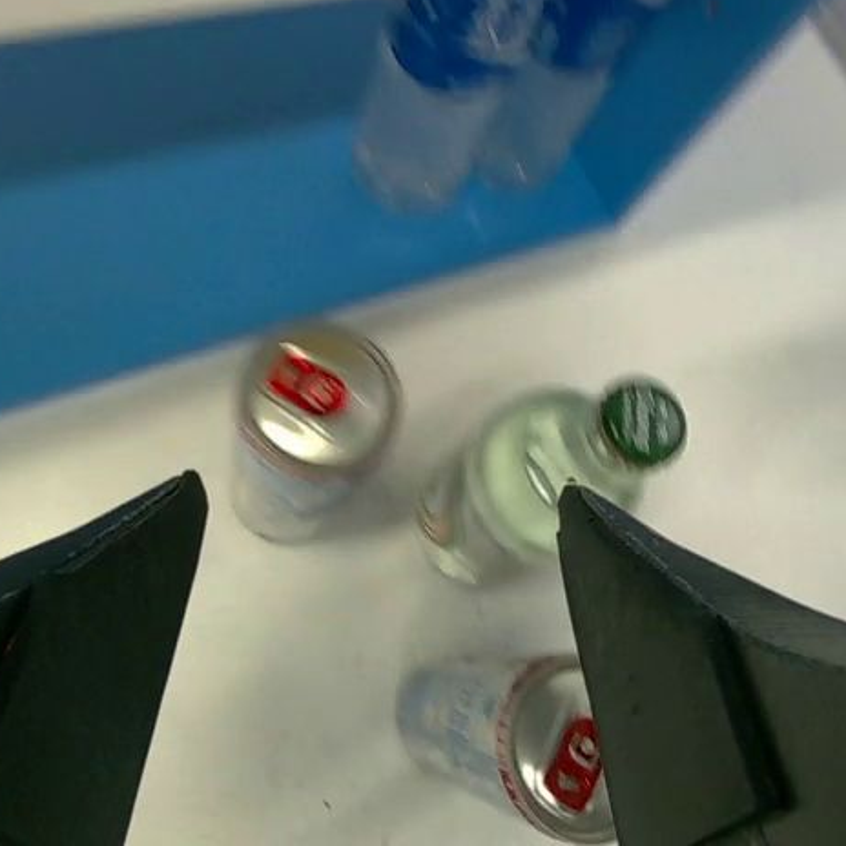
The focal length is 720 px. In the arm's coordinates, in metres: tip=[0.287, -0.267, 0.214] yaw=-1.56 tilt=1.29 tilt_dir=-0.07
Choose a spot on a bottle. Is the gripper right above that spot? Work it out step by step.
Bottle: at (460, 30)
Going straight down, the gripper lands at: (280, 612)
Offset right in the image ≈ 0.038 m
Offset up in the image ≈ 0.206 m
Image right, in the arm's axes = (cos(yaw), sin(yaw)) = (cos(-1.56), sin(-1.56)) = (0.011, -1.000)
Image up, in the arm's axes = (-sin(yaw), cos(yaw)) = (1.000, 0.011)
Move = offset right × image right + offset up × image up = 0.038 × (0.011, -1.000) + 0.206 × (1.000, 0.011) = (0.206, -0.036) m
New position = tip + move = (0.287, -0.267) + (0.206, -0.036) = (0.493, -0.303) m
Distance to move = √(0.206² + (-0.036)²) = 0.209 m
Lined up (within 0.02 m)? 0.209 ≥ 0.02, so no
